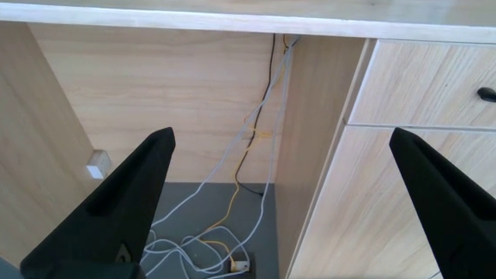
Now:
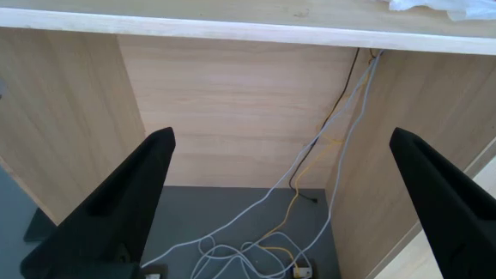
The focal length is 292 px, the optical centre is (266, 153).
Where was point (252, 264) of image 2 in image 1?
[190, 258]
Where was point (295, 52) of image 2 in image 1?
[212, 44]
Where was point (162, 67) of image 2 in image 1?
[83, 60]
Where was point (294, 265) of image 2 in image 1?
[230, 259]
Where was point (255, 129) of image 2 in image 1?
[190, 122]
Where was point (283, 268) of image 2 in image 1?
[220, 261]
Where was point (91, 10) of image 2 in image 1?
out of view
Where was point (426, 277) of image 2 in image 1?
[344, 270]
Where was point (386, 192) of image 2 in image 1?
[297, 183]
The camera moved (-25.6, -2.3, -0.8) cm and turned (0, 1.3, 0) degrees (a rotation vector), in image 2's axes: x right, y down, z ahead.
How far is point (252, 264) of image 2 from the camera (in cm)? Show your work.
Match in image 1: (190, 258)
Lens distortion: small
With the camera's turn undone = (190, 258) rotated by (0, -1.3, 0) degrees = (183, 259)
Disparity in x = 183 - 252 = -69 px
Pixels from centre = 183 - 266 = -83 px
Depth = (focal length · move right - pixels from centre · move ahead) / disparity = (292 · (-25.6) - (-83) · (-0.8)) / (-69) = (-7475.2 - 66.4) / (-69) = -7541.6 / (-69) = 109.3 cm
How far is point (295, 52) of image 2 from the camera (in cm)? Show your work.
Match in image 1: (212, 44)
Lens distortion: small
With the camera's turn undone = (212, 44) rotated by (0, -1.3, 0) degrees = (205, 44)
Disparity in x = 205 - 295 = -90 px
Pixels from centre = 205 - 266 = -61 px
Depth = (focal length · move right - pixels from centre · move ahead) / disparity = (292 · (-25.6) - (-61) · (-0.8)) / (-90) = (-7475.2 - 48.8) / (-90) = -7524 / (-90) = 83.6 cm
